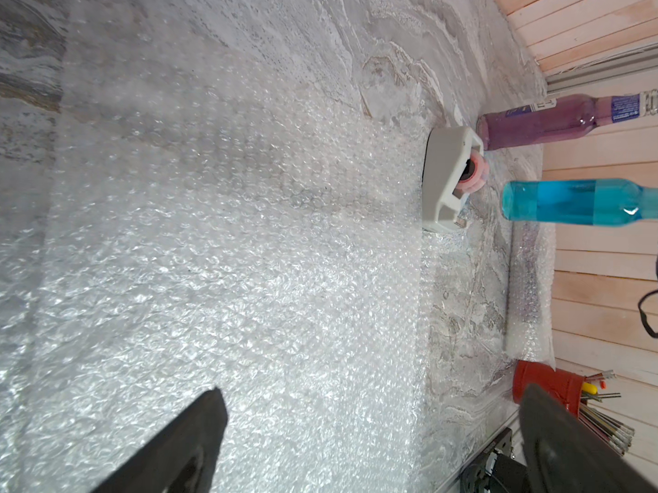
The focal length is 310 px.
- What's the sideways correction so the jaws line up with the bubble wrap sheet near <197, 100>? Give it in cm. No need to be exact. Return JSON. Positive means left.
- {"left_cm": 11}
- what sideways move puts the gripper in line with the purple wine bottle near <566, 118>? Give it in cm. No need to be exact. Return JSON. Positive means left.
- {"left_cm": -24}
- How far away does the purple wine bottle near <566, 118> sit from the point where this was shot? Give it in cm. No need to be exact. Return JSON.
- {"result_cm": 38}
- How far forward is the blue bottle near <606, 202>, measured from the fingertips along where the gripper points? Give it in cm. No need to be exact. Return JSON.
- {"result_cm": 26}
